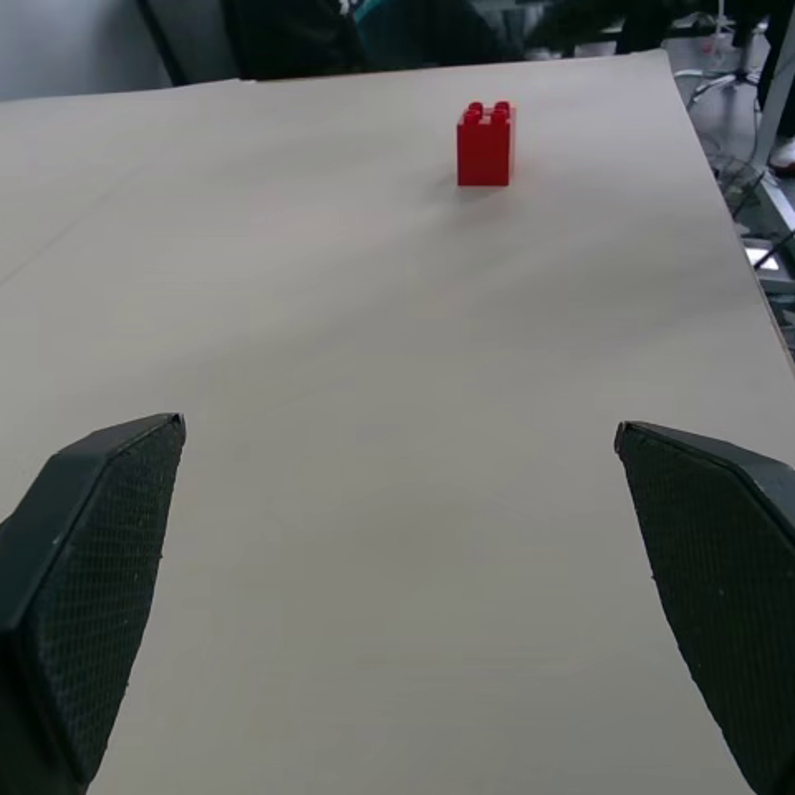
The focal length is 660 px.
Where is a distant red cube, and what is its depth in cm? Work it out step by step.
Pixel: (484, 143)
Edges: (457, 144), (512, 144)
Apparent size = 512 - 457 = 55 px
Real size ≈ 3.5 cm
Depth = focal length · real size / apparent size = 660 · 3.5 / 55 = 42.0 cm
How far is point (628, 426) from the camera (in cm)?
10.0
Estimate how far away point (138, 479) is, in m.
0.081
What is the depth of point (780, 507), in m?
0.068
